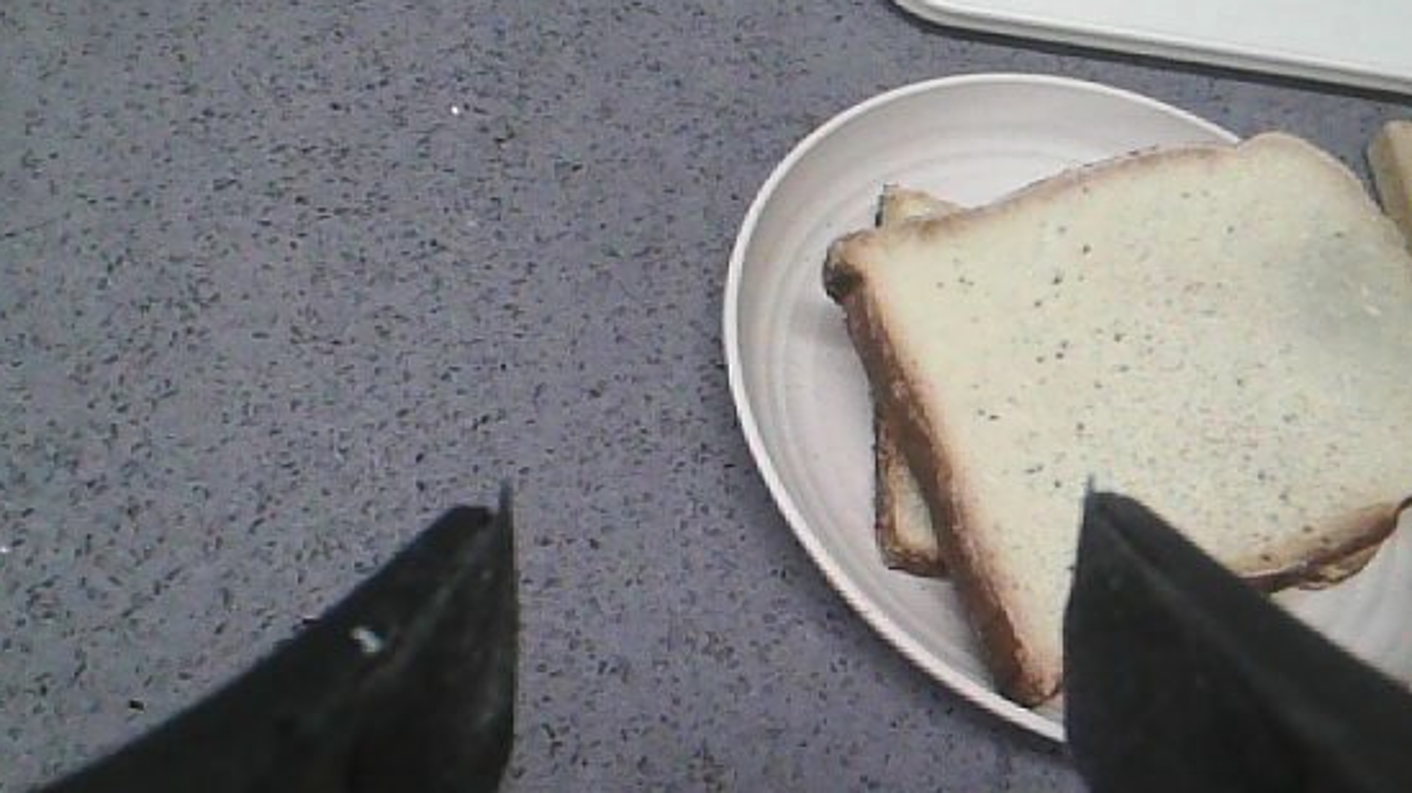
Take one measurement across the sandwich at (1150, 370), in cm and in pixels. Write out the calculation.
Real size ≈ 14.4 cm
Endpoints: (879, 487), (1405, 261)
Size in the image = √((1405 - 879)² + (487 - 261)²) = 572 px
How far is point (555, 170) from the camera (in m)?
0.348
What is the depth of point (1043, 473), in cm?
27.7
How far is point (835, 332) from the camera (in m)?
0.333
